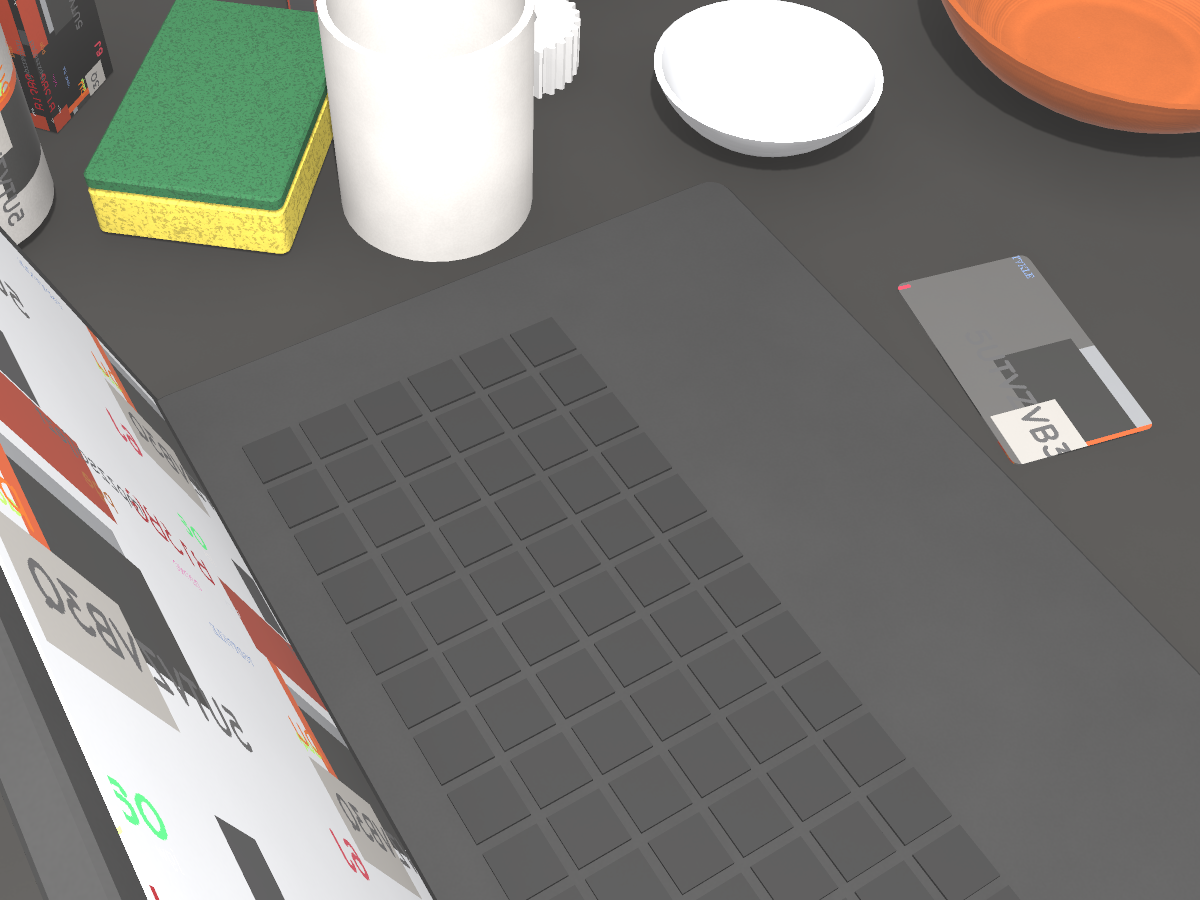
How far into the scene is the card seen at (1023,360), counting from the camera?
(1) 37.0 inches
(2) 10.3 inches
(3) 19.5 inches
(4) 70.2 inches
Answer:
(3) 19.5 inches
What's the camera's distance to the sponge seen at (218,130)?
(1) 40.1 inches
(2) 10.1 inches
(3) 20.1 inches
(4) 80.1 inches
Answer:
(3) 20.1 inches
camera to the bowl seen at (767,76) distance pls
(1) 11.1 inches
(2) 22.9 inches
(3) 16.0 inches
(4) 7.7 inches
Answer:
(2) 22.9 inches
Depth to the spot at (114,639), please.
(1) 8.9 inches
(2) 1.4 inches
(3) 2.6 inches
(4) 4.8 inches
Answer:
(1) 8.9 inches
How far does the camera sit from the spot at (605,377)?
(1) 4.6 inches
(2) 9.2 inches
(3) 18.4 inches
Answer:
(3) 18.4 inches
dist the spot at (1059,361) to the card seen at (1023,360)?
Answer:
0.5 inches
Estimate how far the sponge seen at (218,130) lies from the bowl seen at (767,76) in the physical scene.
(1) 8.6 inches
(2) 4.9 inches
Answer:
(1) 8.6 inches
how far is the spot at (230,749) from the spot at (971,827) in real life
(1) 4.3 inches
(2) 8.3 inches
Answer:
(2) 8.3 inches
